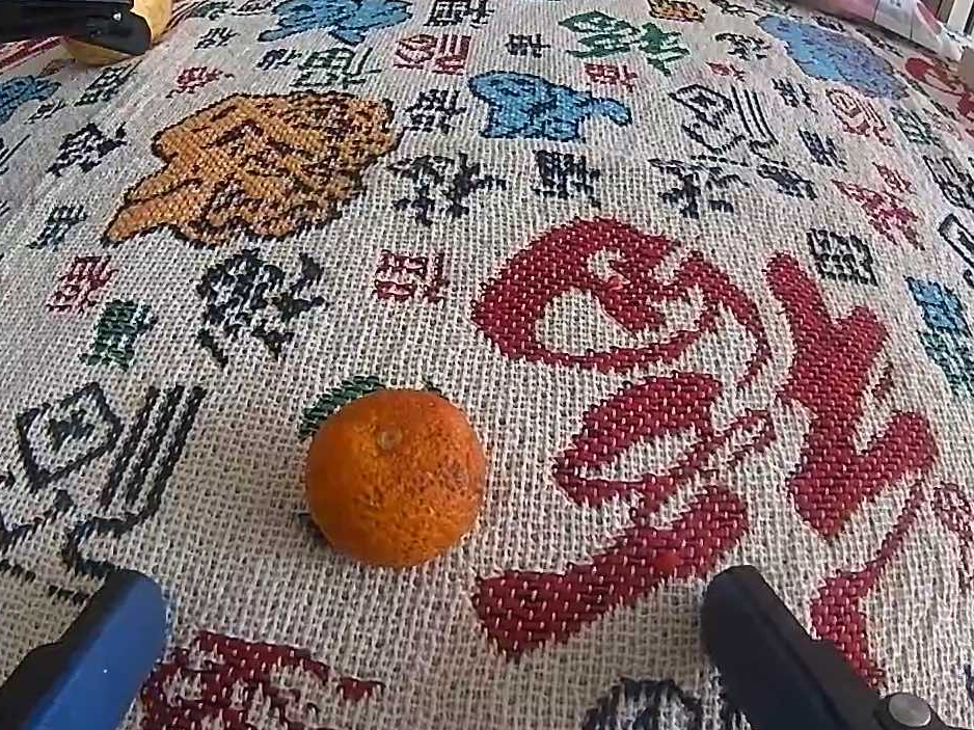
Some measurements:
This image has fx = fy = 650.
Question: Would you say the small round orange mandarin at <394, 479> is wider than 0.71 inches?
Answer: Yes

Question: Based on this photo, what's the distance between the tabletop at <730, 176> and the small round orange mandarin at <394, 479> (inches)? Just the number.
Answer: 6.0

Question: Report the depth value at the tabletop at <730, 176>. Answer in inches. Just the number.
Answer: 7.1

Question: Estimate depth: the small round orange mandarin at <394, 479>. Answer in inches. Just the number.
Answer: 4.0

